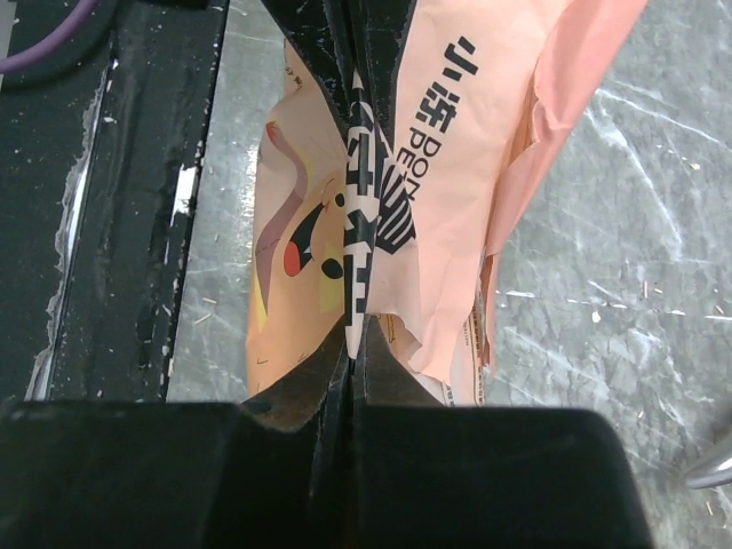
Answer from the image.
Operator: does pixel [714, 159] sit closer to the lens than pixel [288, 271] does
Robot: Nope
Operator: Range to pixel [162, 84] in centimeters?
Robot: About 27.3cm
Operator: Tell me the distance from the viewpoint to pixel [662, 413]. Answer in centimeters.
Robot: About 28.1cm
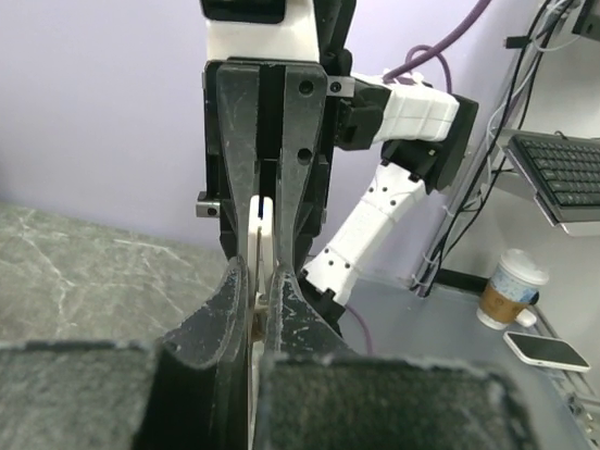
Operator: does pixel [570, 169] sit closer to the lens than pixel [219, 265] does
Robot: Yep
Operator: Range to pixel [3, 159] in centimeters?
Robot: About 79.7cm
Operator: Tell me the distance from the viewpoint to pixel [462, 228]. Answer in centimeters.
Robot: About 81.0cm
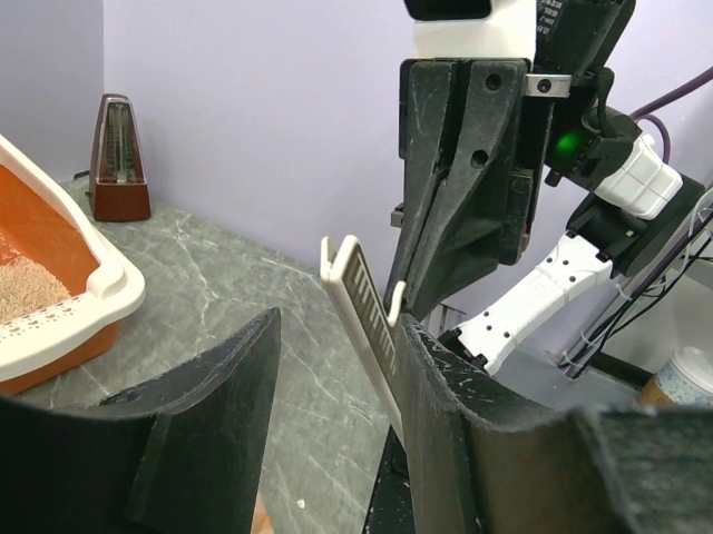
Operator: does pixel [67, 183] sit closer to the lens than pixel [40, 346] does
Robot: Nope
Operator: Range to pixel [240, 81] in centimeters?
Robot: About 74.3cm
Operator: Tell me the distance from the viewpoint to pixel [397, 194]. Answer in centimeters.
Robot: About 76.6cm
